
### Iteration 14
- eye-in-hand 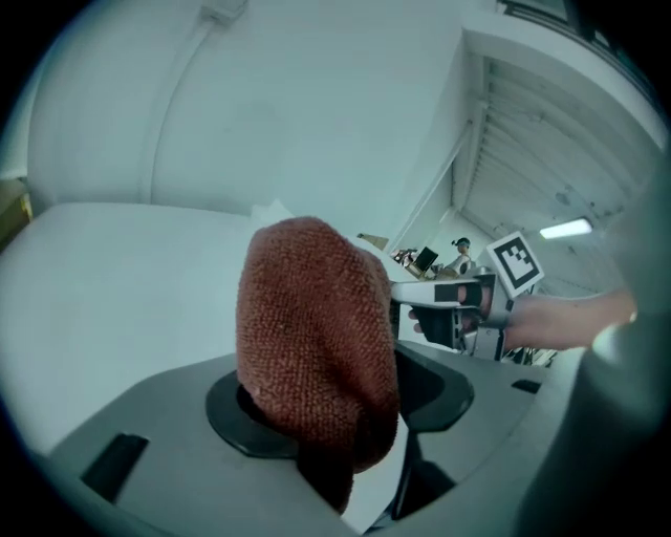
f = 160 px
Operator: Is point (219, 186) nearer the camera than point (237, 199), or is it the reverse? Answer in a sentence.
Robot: I'd say point (219, 186).
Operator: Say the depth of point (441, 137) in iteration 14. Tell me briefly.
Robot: Close to 101.4 cm.
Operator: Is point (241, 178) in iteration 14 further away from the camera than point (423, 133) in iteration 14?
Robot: No

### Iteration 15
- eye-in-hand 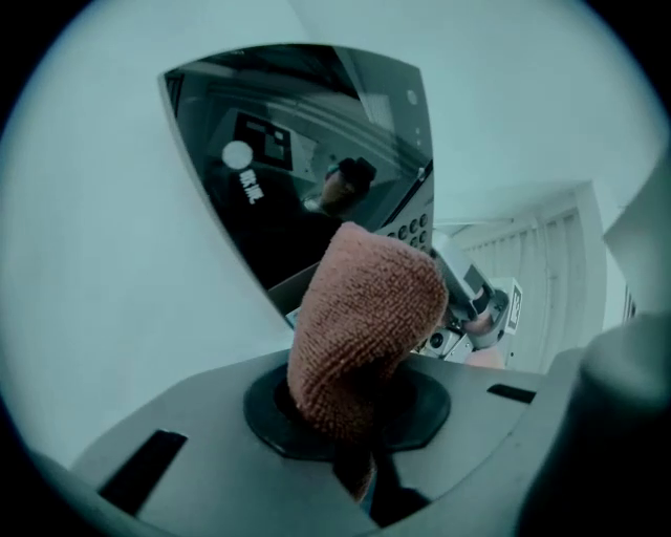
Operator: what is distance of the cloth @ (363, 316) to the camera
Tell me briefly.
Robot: About 5.8 cm from the camera.

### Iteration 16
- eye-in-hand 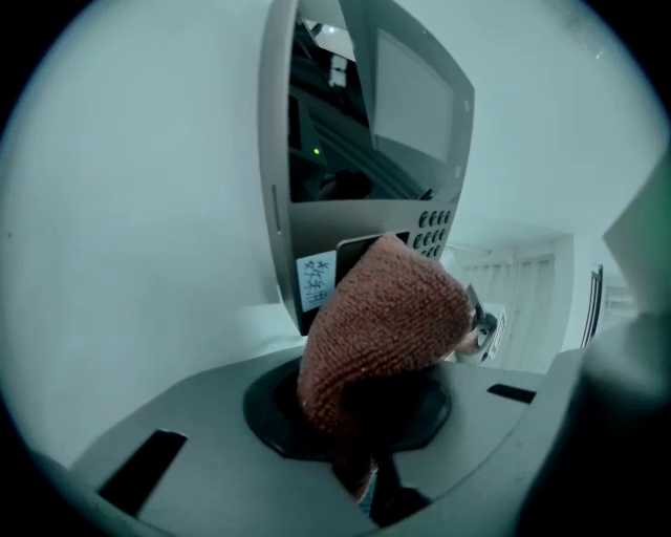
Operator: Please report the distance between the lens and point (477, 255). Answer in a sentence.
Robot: Point (477, 255) sits about 189.2 cm away.
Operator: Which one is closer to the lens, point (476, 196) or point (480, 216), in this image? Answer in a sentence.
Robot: Point (476, 196) sits closer.
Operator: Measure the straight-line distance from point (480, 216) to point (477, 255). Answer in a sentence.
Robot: They're about 144.3 cm apart.
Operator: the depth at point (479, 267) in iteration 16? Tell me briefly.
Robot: Looks like 209.0 cm.
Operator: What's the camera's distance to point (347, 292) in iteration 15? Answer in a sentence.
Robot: The camera is 6.1 cm from point (347, 292) in iteration 15.
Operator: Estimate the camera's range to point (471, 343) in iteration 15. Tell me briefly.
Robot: Estimated at 13.4 cm.
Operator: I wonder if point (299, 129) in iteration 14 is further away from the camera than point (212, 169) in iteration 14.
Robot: Yes
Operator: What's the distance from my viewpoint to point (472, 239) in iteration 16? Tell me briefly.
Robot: Somewhere near 142.3 cm.
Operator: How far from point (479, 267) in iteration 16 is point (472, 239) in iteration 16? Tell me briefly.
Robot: Estimated: 112.6 cm.
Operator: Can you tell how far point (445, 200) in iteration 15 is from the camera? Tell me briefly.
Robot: About 107.1 cm.
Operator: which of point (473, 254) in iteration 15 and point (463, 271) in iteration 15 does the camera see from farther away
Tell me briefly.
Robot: Looks like point (473, 254) in iteration 15.
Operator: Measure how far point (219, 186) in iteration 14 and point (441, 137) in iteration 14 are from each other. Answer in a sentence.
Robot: I get 168.3 cm.
